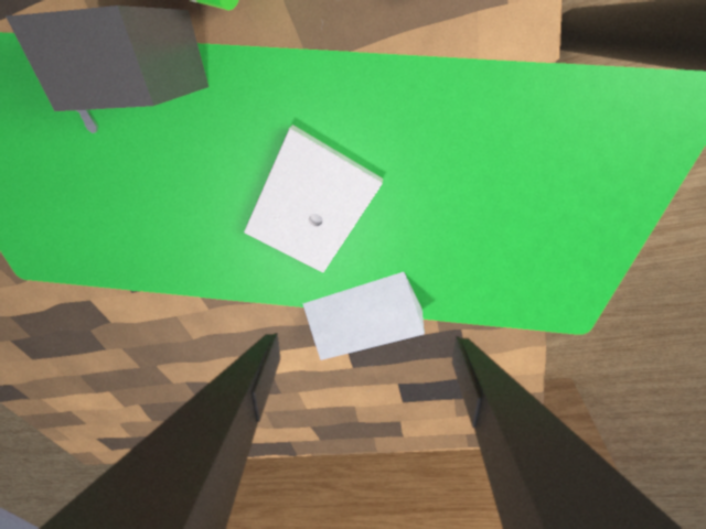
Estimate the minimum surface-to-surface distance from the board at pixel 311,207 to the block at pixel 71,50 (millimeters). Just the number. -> 56
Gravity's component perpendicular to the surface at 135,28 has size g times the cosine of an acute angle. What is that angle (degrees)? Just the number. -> 90
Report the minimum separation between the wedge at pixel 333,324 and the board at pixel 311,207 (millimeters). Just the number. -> 30
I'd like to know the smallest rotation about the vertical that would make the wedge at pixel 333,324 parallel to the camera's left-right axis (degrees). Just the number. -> 26
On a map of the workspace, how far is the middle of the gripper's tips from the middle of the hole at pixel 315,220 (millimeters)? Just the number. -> 55
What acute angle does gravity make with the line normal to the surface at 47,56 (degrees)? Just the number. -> 0
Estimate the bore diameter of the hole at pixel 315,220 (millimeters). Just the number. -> 11
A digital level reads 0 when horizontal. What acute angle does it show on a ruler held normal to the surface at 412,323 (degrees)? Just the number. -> 57
